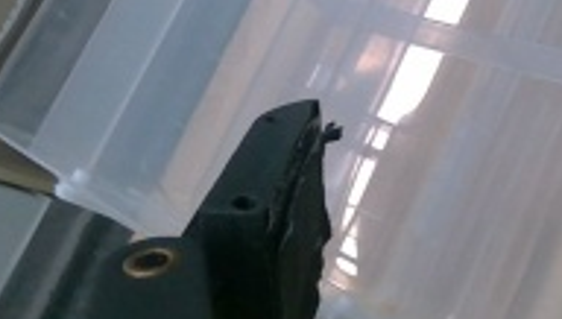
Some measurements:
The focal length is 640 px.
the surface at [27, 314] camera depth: 148.9 centimeters
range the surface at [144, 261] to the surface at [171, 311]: 1.1 centimeters
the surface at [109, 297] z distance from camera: 6.9 centimeters
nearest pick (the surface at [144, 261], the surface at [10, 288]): the surface at [144, 261]
